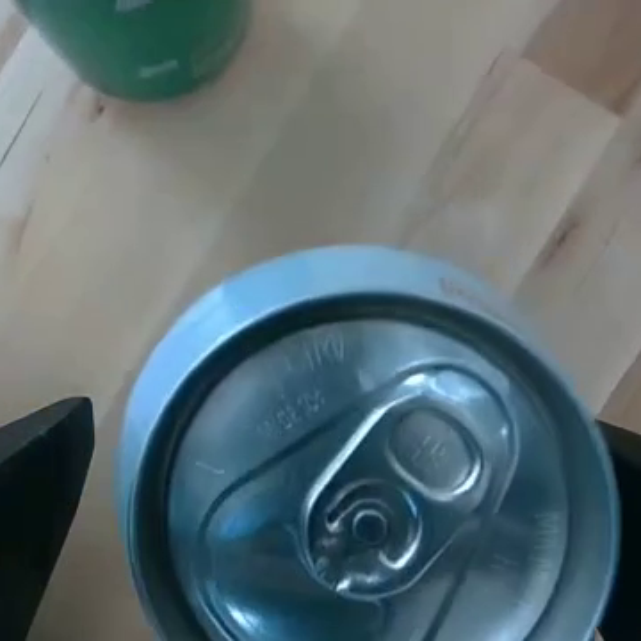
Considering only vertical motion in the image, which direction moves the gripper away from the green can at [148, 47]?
Down
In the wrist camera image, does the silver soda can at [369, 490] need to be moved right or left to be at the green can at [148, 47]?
Left
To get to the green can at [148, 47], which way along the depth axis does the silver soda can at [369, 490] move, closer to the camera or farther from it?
Farther
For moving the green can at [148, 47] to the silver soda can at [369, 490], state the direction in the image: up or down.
Down
